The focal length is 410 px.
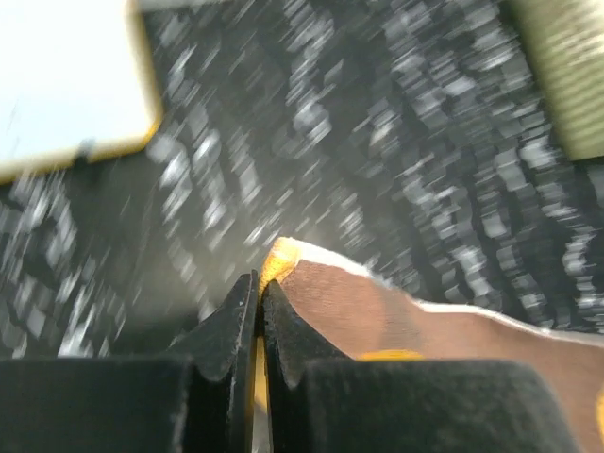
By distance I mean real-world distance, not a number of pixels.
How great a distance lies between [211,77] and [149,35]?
0.273 feet

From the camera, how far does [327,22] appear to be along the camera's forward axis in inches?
20.49

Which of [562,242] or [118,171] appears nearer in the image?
[118,171]

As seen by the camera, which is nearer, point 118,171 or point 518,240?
point 118,171

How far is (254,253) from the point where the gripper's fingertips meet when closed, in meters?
0.289

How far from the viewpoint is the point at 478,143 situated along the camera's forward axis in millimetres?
558

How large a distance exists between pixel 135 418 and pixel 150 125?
0.398m

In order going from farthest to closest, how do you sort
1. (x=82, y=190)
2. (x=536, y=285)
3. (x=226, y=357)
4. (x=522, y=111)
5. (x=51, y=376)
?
(x=522, y=111), (x=536, y=285), (x=82, y=190), (x=226, y=357), (x=51, y=376)

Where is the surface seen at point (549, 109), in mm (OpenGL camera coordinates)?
(347, 164, -605)

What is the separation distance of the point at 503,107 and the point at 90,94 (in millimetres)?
521

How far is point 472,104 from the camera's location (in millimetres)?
567

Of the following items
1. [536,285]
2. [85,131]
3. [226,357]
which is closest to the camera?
[226,357]

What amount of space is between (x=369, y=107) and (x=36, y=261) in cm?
40.9

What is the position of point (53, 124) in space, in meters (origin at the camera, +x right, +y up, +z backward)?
(-0.224, 0.092, -0.348)

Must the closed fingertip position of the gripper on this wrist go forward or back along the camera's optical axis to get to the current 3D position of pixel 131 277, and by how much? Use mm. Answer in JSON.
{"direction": "forward", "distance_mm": 242}

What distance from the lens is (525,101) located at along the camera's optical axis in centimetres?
59.7

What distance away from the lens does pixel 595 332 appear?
557mm

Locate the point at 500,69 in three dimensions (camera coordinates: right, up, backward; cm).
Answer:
(27.5, 21.9, -59.4)

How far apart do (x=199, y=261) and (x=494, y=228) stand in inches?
14.66

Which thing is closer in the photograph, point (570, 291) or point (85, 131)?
point (85, 131)

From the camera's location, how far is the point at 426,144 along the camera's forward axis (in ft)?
1.741

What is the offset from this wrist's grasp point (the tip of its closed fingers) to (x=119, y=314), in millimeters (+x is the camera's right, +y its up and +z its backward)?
(-162, -66, -232)

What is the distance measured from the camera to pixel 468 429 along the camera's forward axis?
1.24 inches

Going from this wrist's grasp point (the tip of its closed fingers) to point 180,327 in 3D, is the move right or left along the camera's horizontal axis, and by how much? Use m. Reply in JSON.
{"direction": "left", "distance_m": 0.106}

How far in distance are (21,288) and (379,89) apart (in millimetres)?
459

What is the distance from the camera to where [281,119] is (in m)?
0.475

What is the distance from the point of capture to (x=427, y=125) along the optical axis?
537 mm
